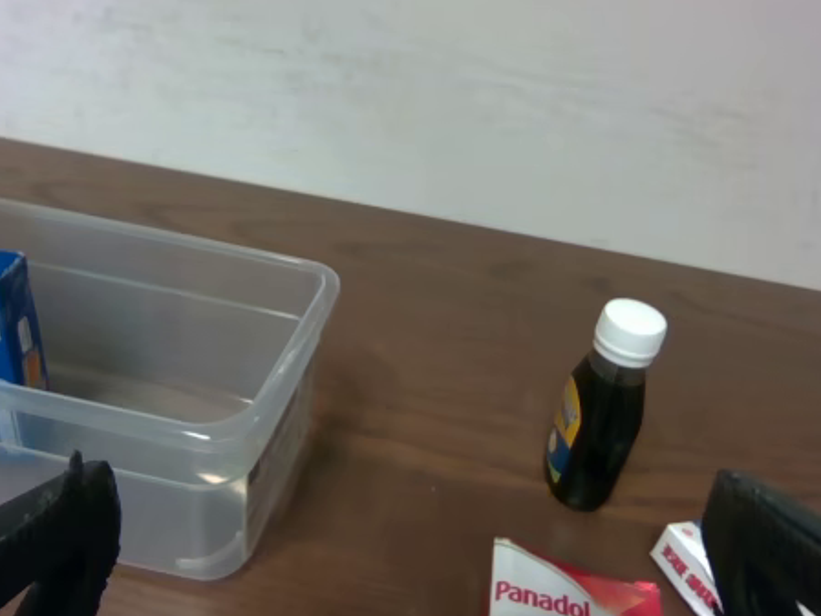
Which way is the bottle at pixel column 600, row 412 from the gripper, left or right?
right
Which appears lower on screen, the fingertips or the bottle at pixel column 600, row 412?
the fingertips
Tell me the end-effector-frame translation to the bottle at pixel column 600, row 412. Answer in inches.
right 3.6 inches / down 3.9 inches / forward 6.6 inches
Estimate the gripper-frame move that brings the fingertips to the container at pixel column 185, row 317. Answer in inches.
left 4.9 inches / down 2.9 inches / forward 8.7 inches
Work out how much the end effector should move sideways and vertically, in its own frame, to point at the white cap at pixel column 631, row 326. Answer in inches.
right 3.9 inches / down 2.1 inches
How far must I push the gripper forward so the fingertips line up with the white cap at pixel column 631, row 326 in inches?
6.7 inches
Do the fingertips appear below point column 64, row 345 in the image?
yes
